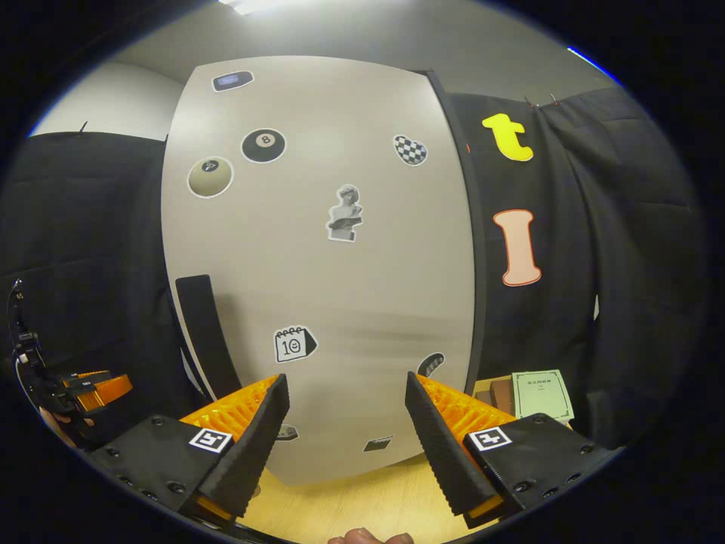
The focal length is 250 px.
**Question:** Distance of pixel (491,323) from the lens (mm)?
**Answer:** approximately 804 millimetres

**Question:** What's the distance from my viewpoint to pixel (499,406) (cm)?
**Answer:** approximately 50.3 centimetres

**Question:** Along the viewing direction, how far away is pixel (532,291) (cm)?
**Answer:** approximately 76.8 centimetres

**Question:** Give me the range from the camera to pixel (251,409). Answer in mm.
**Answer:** approximately 91 millimetres

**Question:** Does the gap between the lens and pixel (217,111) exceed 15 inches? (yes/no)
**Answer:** no

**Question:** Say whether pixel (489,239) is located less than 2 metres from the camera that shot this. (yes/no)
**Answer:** yes

